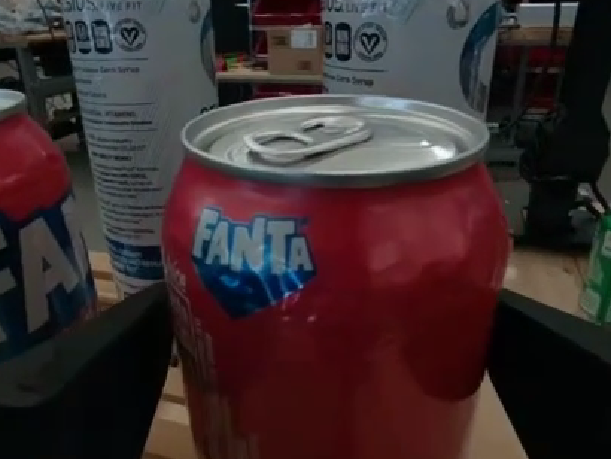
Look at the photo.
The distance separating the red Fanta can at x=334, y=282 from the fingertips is 1.6 inches.
